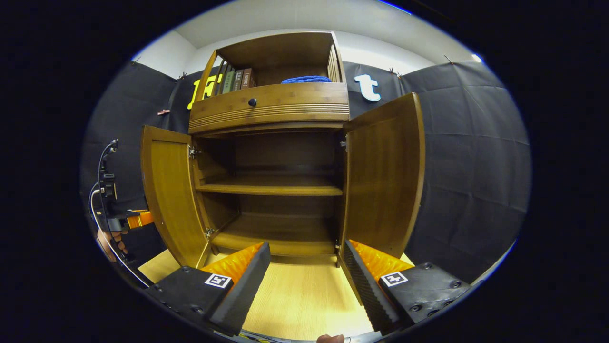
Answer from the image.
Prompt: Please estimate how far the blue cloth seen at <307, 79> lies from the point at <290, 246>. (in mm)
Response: 745 millimeters.

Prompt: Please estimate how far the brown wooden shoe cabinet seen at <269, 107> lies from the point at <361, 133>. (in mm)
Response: 266 millimeters.

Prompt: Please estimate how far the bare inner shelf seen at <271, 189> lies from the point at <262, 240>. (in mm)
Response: 307 millimeters.

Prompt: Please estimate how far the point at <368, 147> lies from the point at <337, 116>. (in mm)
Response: 164 millimeters.

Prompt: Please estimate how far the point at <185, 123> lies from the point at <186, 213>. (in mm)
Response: 755 millimeters.

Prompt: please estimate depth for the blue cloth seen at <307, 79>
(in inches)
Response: 17.9 inches.

